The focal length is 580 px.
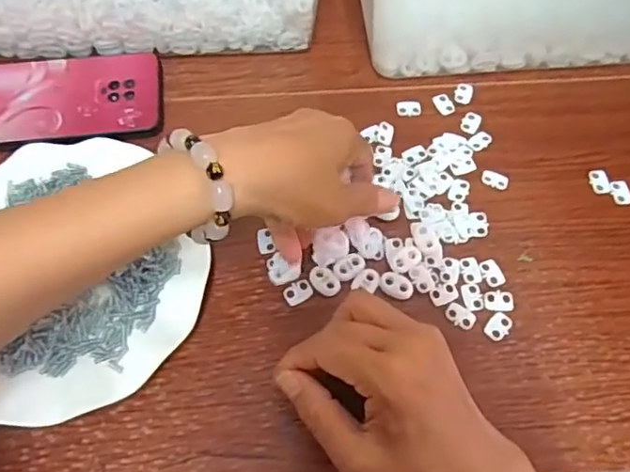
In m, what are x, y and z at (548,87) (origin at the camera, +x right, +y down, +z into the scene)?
(0.186, -0.118, 0.457)

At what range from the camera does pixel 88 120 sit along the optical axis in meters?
0.425

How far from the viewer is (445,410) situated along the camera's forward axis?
0.292m

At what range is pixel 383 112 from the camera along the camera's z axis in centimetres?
44.7

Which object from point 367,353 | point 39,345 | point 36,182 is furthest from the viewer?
point 36,182

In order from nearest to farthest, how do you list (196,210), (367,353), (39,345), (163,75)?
(196,210)
(367,353)
(39,345)
(163,75)

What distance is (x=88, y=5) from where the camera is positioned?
1.432 ft

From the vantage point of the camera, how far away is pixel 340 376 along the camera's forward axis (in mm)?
299

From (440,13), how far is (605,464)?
13.55 inches

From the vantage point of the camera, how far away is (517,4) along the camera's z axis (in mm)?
465

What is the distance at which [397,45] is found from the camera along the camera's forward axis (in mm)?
455

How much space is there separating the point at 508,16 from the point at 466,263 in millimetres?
216

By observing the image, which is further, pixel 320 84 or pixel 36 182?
pixel 320 84

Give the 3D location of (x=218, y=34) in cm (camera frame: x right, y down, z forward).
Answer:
(-7.5, -15.6, 43.8)

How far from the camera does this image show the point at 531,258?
0.398m

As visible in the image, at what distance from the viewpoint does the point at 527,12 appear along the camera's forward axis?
1.514ft

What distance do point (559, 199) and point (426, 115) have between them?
0.383ft

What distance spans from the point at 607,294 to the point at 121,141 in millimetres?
348

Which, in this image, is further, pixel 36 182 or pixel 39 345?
pixel 36 182

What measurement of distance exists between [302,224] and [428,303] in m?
0.124

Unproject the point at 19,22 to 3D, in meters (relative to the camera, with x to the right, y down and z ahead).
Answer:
(-0.220, -0.159, 0.419)

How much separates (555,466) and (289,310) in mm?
182

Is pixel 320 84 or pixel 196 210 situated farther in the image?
pixel 320 84
